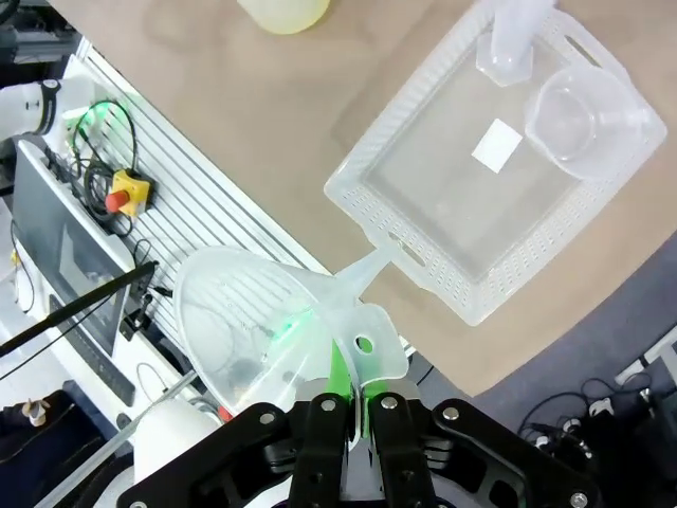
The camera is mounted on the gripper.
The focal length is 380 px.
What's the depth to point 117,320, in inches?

33.2in.

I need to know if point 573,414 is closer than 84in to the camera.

Yes.

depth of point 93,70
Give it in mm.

692mm.

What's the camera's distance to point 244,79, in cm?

44.9cm.

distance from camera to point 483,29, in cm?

33.2cm.

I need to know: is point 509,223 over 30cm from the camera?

Yes.

